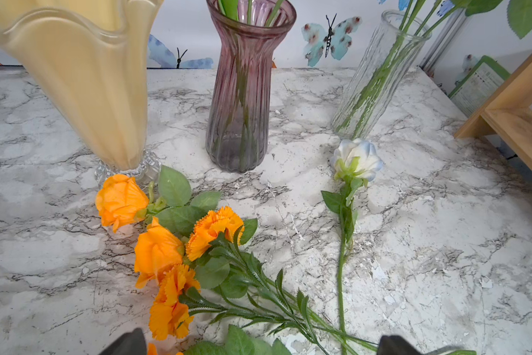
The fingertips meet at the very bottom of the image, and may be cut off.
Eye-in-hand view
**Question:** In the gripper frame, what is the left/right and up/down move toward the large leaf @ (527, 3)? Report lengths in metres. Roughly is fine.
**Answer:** 0.30 metres to the right; 0.15 metres up

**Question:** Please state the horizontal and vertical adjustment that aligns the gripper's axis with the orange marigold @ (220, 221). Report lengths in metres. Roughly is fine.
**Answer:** 0.04 metres to the left; 0.06 metres down

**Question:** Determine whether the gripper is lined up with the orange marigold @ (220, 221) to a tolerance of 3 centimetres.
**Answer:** No

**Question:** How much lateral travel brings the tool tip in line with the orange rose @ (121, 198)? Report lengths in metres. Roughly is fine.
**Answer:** 0.17 metres to the left

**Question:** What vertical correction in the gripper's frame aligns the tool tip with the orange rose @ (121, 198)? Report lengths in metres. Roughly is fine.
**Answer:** 0.05 metres down

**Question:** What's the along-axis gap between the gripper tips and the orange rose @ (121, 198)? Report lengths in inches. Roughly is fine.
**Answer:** 9 inches

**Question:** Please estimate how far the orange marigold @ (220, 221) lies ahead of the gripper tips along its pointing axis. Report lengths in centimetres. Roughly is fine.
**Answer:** 18 centimetres

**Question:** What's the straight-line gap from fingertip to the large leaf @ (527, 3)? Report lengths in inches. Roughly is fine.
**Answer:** 17 inches

